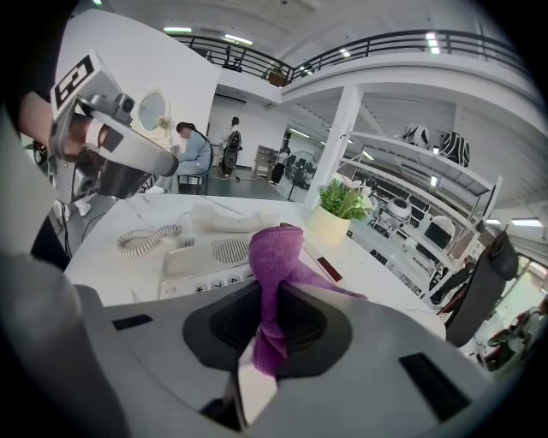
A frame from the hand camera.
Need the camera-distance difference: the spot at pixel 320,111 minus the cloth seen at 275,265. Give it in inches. 115.9 inches
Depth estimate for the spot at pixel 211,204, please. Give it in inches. 14.4 inches
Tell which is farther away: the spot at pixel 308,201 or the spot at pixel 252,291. the spot at pixel 308,201
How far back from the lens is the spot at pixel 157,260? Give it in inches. 6.0 inches
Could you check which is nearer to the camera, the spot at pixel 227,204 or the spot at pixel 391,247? the spot at pixel 227,204
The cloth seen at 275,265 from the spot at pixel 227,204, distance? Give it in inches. 13.0 inches
